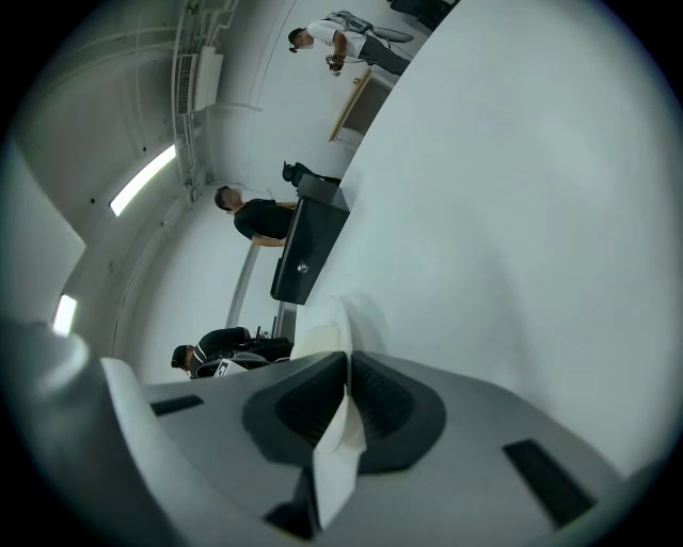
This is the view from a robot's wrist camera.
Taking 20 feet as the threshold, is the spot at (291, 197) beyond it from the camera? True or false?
False

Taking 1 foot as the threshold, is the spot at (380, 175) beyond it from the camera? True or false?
False

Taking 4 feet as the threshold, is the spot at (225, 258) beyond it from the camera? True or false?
True

